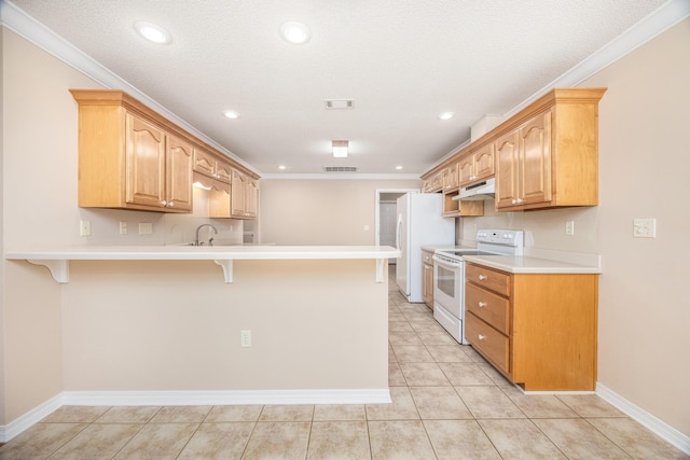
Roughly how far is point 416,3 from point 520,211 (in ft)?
7.09

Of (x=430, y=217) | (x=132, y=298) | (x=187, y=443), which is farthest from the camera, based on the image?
(x=430, y=217)

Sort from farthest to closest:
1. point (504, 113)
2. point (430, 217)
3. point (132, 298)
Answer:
1. point (430, 217)
2. point (504, 113)
3. point (132, 298)

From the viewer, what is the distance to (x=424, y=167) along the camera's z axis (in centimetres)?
525

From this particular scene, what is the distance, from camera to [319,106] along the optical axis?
2549 millimetres

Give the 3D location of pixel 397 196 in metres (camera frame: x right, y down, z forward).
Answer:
(1.56, -1.00, 7.96)

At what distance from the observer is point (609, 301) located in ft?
5.90

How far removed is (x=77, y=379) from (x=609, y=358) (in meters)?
3.56

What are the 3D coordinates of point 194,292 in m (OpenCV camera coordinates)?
(-1.01, 0.42, 1.79)

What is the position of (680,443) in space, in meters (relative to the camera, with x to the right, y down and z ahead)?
(1.80, 1.14, 1.43)

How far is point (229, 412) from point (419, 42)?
2.64 metres

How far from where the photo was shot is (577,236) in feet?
6.67

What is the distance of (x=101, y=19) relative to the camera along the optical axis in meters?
1.51

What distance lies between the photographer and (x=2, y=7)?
1413mm

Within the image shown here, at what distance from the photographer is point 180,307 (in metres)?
1.79

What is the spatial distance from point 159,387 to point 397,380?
1.67 metres

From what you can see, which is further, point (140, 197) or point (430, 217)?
point (430, 217)

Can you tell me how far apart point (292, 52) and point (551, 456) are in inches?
109

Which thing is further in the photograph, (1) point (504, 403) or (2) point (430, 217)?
(2) point (430, 217)

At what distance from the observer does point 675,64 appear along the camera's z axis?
145 cm

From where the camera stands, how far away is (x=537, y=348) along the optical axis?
188 cm

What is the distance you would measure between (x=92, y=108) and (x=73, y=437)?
2065mm

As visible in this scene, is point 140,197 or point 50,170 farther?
point 140,197
